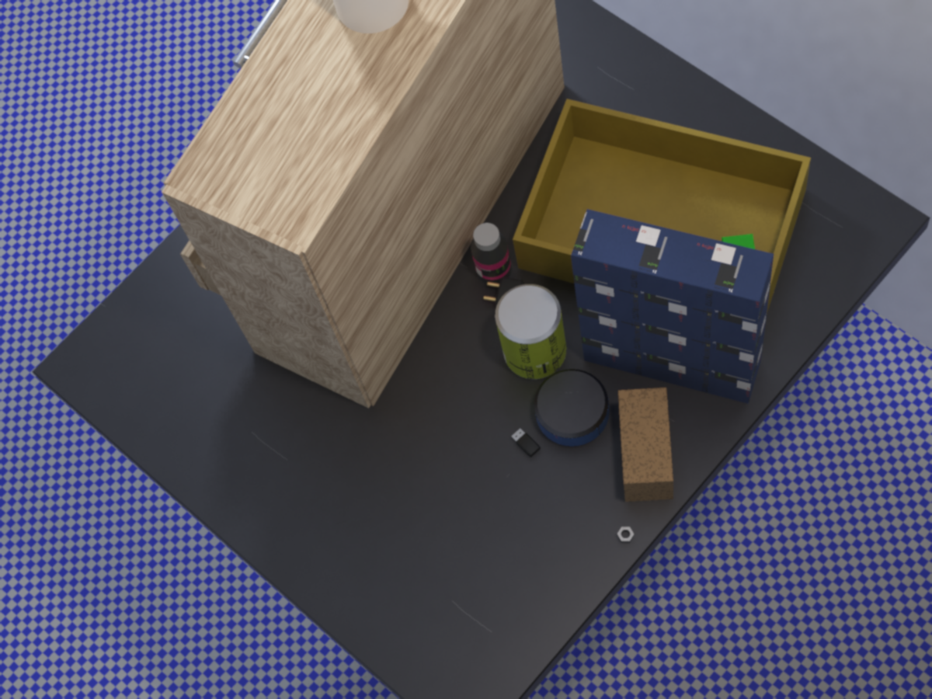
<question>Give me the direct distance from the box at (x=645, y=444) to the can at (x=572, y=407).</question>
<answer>Straight line: 0.10 meters.</answer>
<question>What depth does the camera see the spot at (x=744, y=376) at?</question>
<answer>Around 1.80 meters.</answer>
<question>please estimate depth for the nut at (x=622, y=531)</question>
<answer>I'd say 1.82 meters.</answer>
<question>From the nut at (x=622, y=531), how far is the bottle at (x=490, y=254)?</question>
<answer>About 0.36 meters.</answer>
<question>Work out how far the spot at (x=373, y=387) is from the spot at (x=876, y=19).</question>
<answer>~0.80 meters</answer>
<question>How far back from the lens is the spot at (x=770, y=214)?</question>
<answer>Depth: 1.96 meters.</answer>
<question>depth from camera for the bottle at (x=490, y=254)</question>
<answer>That's 1.90 meters.</answer>
